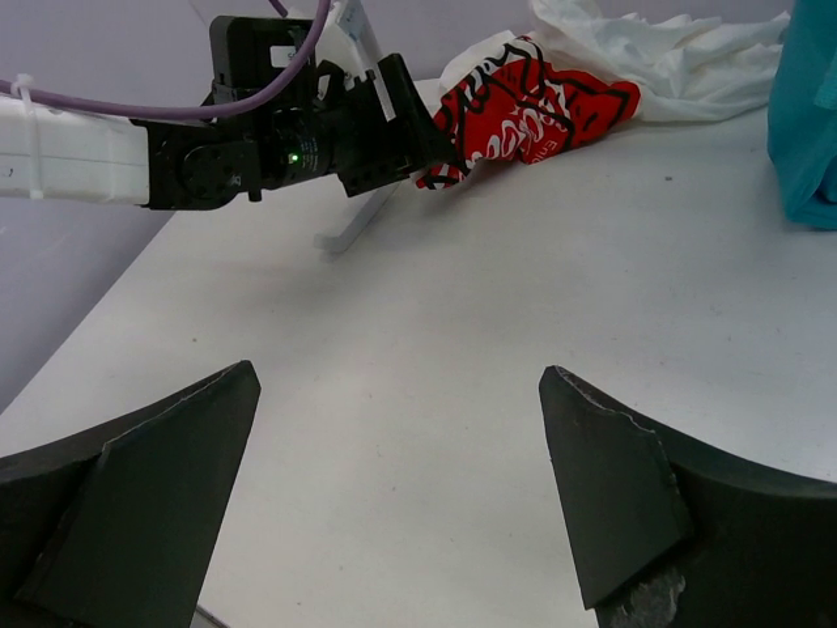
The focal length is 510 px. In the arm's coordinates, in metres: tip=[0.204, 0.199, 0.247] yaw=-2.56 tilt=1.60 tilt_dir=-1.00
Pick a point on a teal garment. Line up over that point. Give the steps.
Teal garment: at (803, 98)
Where the gripper would land: (553, 579)
Error right in the picture ≈ 0.216 m
Error up in the picture ≈ 0.227 m
Picture right, in the arm's axes = (cos(yaw), sin(yaw)) = (cos(-2.56), sin(-2.56)) = (-0.836, -0.549)
Picture up, in the arm's axes = (-sin(yaw), cos(yaw)) = (0.549, -0.836)
Move = error right × picture right + error up × picture up = 0.216 × (-0.836, -0.549) + 0.227 × (0.549, -0.836) = (-0.056, -0.308) m
Goal = tip + move = (0.204, 0.199) + (-0.056, -0.308) = (0.148, -0.109) m
Length of the move = √((-0.056)² + (-0.308)²) = 0.313 m
Lined up to begin with (within 0.02 m)? 0.313 ≥ 0.02, so no
